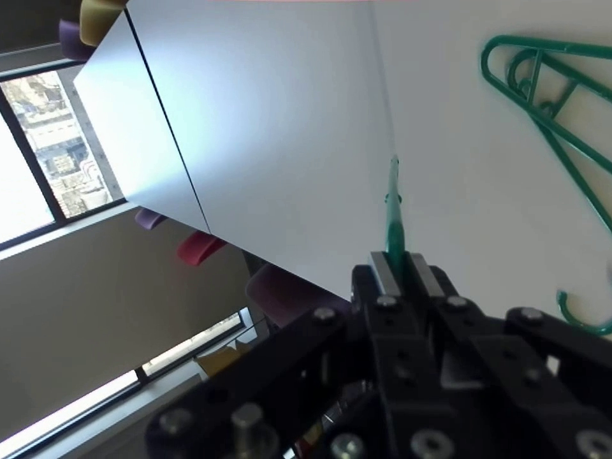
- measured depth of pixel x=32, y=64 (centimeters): 288
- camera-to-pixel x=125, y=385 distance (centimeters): 364
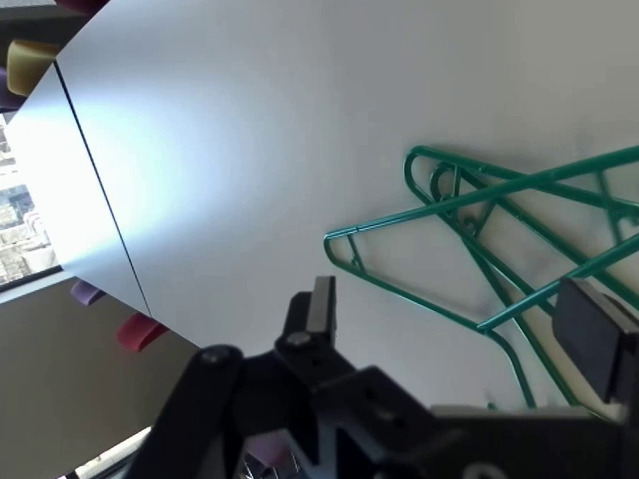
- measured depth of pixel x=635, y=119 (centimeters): 29
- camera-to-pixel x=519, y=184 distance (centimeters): 36
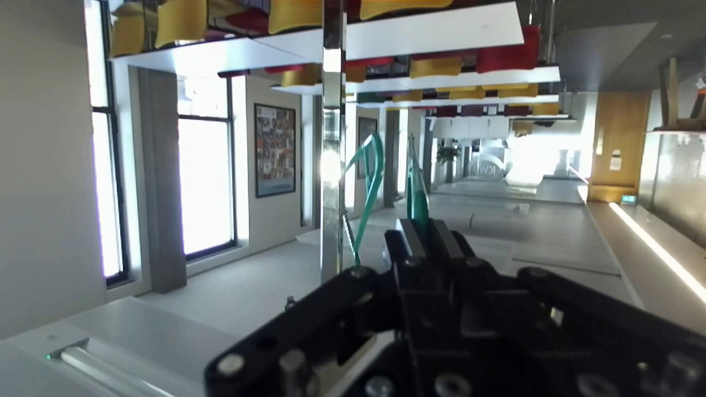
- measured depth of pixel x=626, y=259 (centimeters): 483
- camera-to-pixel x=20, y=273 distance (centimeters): 291
